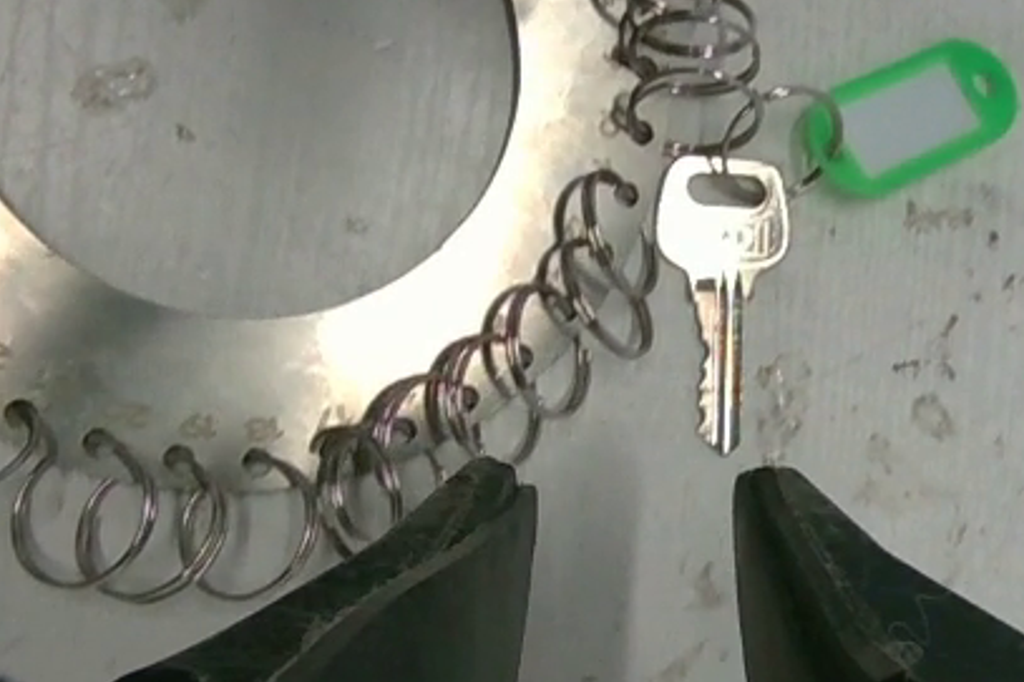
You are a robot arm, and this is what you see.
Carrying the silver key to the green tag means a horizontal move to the right in the frame.
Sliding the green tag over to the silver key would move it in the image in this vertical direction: down.
